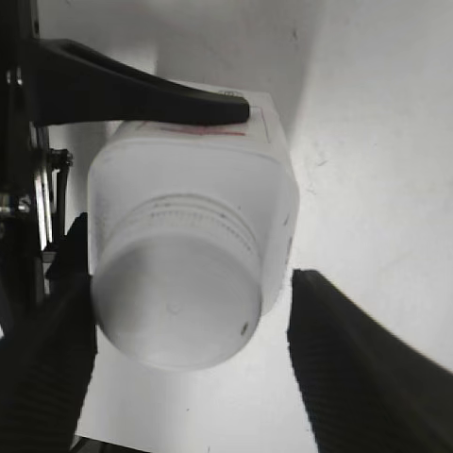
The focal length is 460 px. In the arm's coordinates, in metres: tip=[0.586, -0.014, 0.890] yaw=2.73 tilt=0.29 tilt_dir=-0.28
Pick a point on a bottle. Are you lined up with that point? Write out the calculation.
Bottle: at (193, 203)
Where the gripper would land: (193, 306)
Gap right in the picture ≈ -0.001 m
Gap up in the picture ≈ 0.029 m
Picture right, in the arm's axes = (cos(yaw), sin(yaw)) = (cos(2.73), sin(2.73)) = (-0.916, 0.400)
Picture up, in the arm's axes = (-sin(yaw), cos(yaw)) = (-0.400, -0.916)
Move = gap right * picture right + gap up * picture up = -0.001 * (-0.916, 0.400) + 0.029 * (-0.400, -0.916) = (-0.011, -0.027) m
Target = tip + move = (0.586, -0.014) + (-0.011, -0.027) = (0.575, -0.041) m
Distance to move = sqrt((-0.011)^2 + (-0.027)^2) = 0.029 m
Lined up (within 0.02 m)? 0.029 >= 0.02, so no
